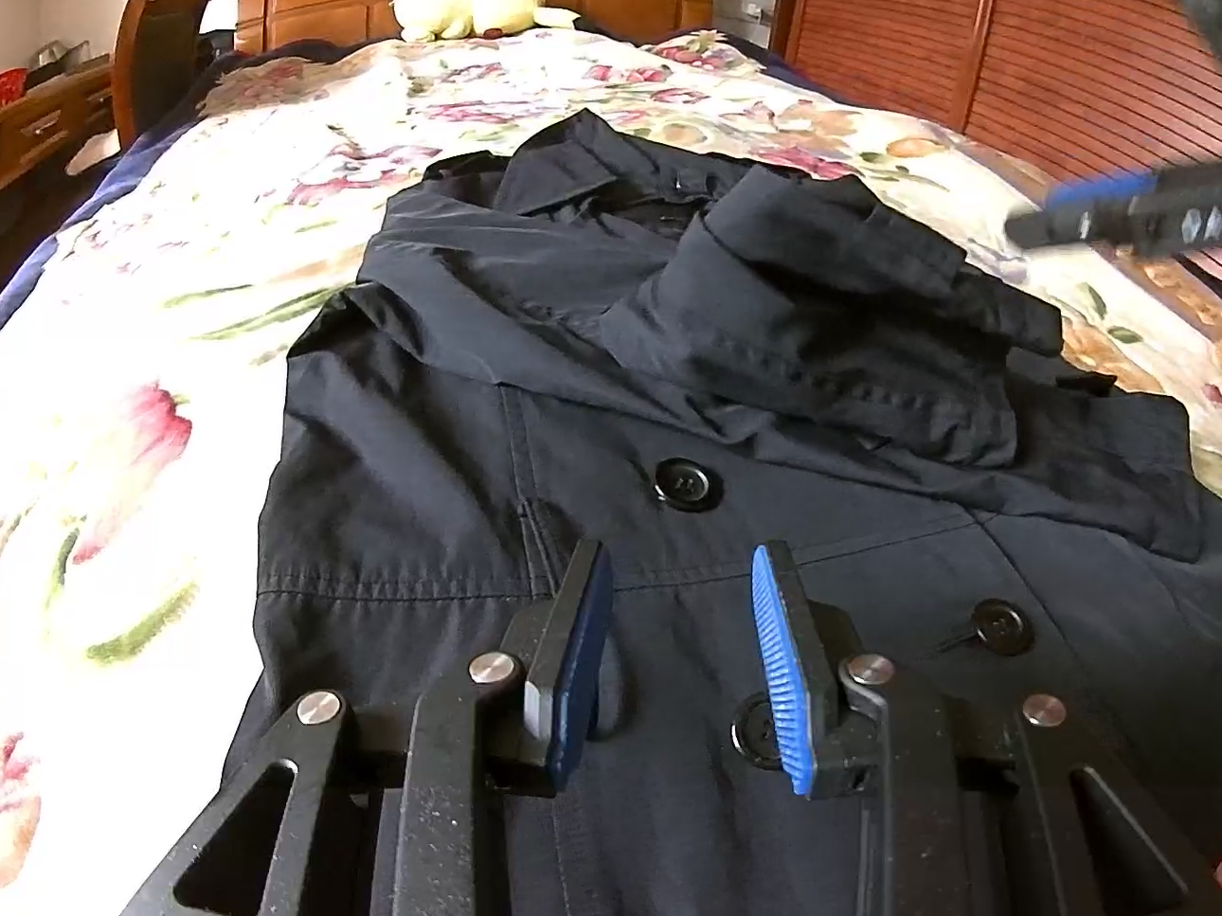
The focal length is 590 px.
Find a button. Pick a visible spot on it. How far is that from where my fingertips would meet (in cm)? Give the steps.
Where the fingertips would meet: at (679, 573), depth ≈ 13.1 cm
Button: at (684, 482), depth ≈ 21.9 cm
Forward = object depth - fingertip depth = 21.9 - 13.1 = 8.8 cm
Right of the fingertips ≈ 0.2 cm
Down from the fingertips ≈ -1.1 cm
Total distance = √(forward² + right² + down²) = √(8.8² + 0.2² + (-1.1)²) = 8.9 cm
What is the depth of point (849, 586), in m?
0.190
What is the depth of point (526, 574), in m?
0.175
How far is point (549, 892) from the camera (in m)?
0.104
